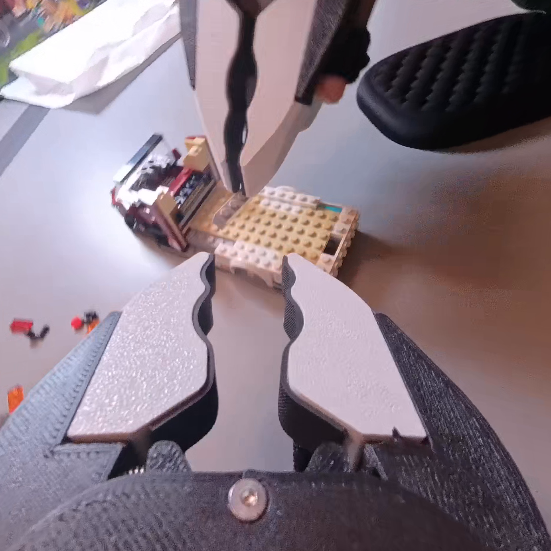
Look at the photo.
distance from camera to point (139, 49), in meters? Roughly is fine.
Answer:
~0.43 m
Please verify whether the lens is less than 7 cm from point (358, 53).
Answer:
no
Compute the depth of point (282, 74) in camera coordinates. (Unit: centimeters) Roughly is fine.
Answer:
~15 cm
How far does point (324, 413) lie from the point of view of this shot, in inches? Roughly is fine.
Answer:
~3 in
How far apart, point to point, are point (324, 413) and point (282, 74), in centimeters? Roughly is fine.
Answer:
~14 cm
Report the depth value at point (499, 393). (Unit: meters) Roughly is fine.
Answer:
~0.17 m
